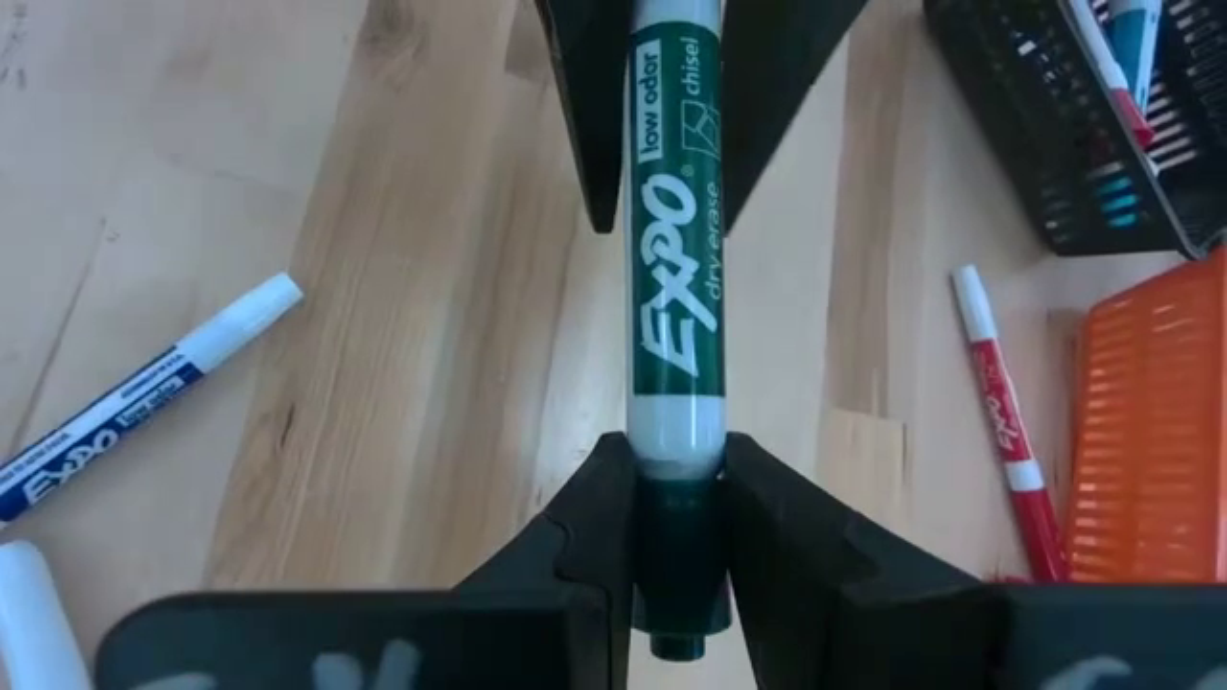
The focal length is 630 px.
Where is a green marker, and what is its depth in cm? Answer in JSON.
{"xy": [675, 184], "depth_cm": 10.2}
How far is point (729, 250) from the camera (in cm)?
21.9
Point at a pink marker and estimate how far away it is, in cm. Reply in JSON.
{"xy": [1024, 476], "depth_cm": 23.6}
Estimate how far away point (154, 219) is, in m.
0.16
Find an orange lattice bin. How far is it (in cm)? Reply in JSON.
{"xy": [1147, 495], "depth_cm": 22.0}
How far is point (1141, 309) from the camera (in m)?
0.25
